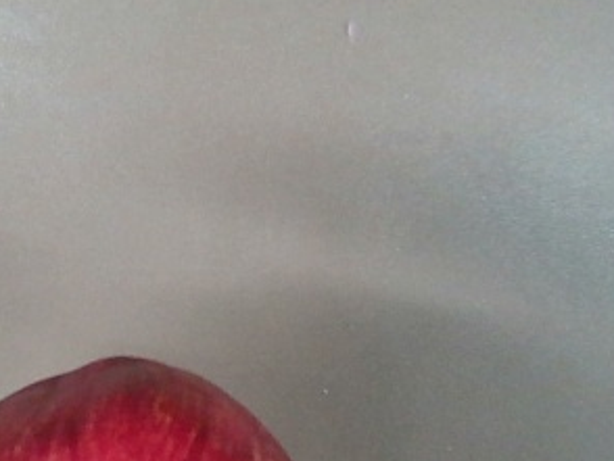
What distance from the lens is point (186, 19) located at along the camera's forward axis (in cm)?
28.3

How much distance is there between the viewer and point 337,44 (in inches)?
11.52

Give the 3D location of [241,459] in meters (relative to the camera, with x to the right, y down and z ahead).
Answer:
(-0.010, 0.033, 0.117)

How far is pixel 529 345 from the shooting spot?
0.321 meters

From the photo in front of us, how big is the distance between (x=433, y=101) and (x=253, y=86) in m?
0.064

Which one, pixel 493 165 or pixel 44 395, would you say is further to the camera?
pixel 493 165

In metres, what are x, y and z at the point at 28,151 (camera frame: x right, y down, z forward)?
(-0.101, -0.029, 0.281)

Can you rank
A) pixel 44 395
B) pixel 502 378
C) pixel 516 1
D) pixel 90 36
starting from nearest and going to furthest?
pixel 44 395 → pixel 90 36 → pixel 516 1 → pixel 502 378

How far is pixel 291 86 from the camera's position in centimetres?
29.2

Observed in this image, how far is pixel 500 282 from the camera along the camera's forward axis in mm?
315

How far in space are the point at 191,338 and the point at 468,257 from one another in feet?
0.351

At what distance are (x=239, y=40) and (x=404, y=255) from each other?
0.099 meters

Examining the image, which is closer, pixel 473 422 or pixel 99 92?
pixel 99 92

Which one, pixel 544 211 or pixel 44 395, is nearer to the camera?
pixel 44 395

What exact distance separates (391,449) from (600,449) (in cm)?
8.1

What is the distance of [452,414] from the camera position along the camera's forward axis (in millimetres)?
321

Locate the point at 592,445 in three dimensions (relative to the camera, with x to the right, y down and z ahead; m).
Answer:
(0.108, 0.083, 0.331)

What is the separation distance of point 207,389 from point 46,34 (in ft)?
0.622

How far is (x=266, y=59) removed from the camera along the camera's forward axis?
28.9cm

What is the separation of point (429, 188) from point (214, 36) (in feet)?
0.313

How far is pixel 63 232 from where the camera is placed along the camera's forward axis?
0.288 meters

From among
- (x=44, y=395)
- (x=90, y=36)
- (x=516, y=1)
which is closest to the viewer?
(x=44, y=395)

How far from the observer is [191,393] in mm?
125
